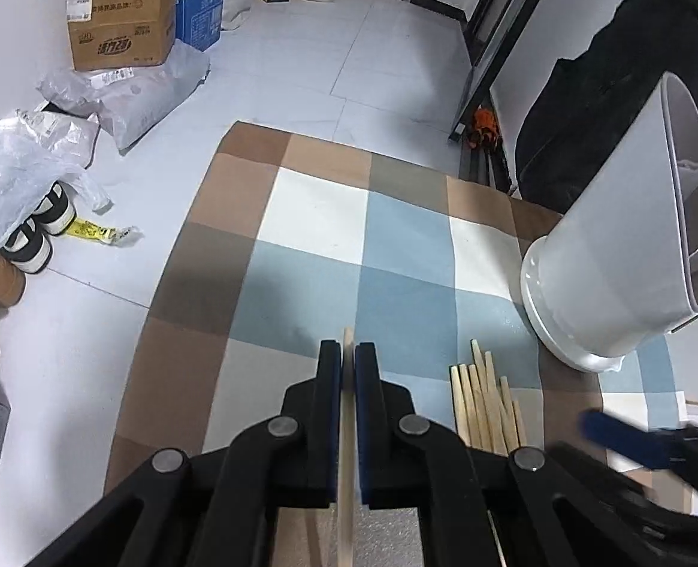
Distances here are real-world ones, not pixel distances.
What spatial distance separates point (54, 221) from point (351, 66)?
1.053 metres

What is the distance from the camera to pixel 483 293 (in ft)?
0.773

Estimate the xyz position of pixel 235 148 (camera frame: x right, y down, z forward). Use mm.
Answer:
(-81, -96, 242)

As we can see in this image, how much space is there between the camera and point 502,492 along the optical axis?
6.1 centimetres

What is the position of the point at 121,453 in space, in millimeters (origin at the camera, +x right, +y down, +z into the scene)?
(-104, 80, 134)

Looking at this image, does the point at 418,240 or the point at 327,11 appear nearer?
the point at 418,240

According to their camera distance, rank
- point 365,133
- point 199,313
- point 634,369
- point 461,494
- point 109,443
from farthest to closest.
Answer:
point 365,133, point 109,443, point 634,369, point 199,313, point 461,494

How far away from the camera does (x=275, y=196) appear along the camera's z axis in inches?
9.03

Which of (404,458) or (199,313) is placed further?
(199,313)

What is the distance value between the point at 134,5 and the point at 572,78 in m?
0.911

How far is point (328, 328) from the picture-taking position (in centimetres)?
19.6

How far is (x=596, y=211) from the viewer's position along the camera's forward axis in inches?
6.69

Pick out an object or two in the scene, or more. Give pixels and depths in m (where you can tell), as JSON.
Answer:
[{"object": "checked cloth", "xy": [322, 216], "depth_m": 0.232}, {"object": "single wooden chopstick", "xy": [347, 485]}, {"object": "black bag", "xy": [645, 96]}, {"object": "white utensil holder", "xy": [621, 240], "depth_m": 0.152}]

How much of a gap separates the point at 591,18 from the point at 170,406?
1086 mm

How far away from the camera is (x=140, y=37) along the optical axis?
634mm

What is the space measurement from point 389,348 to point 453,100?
4.120 ft

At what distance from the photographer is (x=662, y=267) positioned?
0.434ft

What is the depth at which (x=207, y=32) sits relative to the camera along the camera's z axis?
3.090ft
